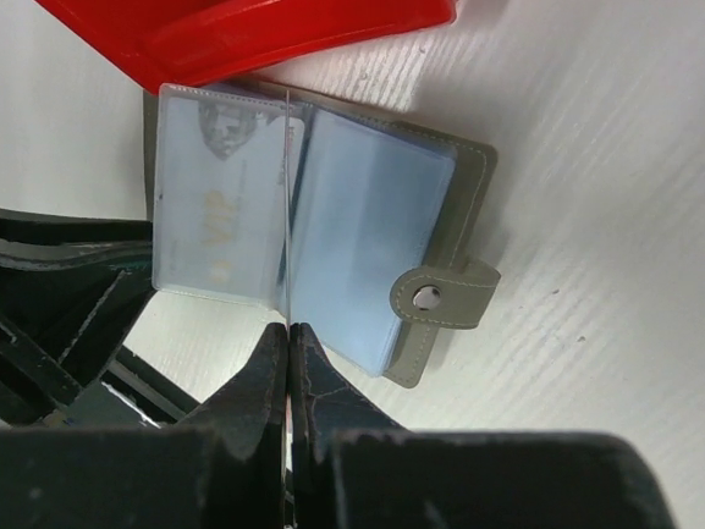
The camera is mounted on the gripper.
Relative to the camera, the spot at pixel [555, 310] sits at a depth of 20.6 cm.
Relative to the camera, the spot at pixel [255, 277] sits at a depth of 22.0 cm.
Relative to the camera, the spot at pixel [534, 165] sits at a depth of 18.8 cm.
Relative to the camera, the spot at pixel [148, 186] sits at a depth of 26.1 cm.
Relative to the camera, the spot at pixel [323, 104] sits at a depth of 20.7 cm.
Relative to the camera, the spot at pixel [105, 306] sits at a depth of 21.7 cm.
